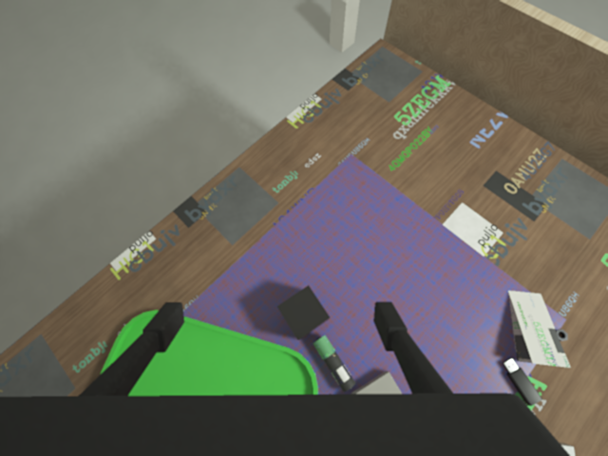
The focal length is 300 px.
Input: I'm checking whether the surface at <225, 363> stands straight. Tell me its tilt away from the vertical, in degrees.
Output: 90
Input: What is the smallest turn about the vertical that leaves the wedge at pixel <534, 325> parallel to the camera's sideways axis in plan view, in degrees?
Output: 84
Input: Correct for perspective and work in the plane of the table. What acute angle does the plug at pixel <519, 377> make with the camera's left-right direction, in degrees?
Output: 64
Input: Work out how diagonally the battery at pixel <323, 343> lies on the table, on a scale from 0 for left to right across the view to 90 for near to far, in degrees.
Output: 57
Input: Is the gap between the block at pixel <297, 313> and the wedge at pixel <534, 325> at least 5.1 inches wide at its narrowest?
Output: yes
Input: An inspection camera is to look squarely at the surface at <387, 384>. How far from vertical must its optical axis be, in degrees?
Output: 0
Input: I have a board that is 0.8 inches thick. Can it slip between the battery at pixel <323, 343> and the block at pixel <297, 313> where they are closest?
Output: no
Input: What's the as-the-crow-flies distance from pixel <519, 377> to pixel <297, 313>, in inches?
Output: 10.8
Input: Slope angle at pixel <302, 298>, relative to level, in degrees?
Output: 0
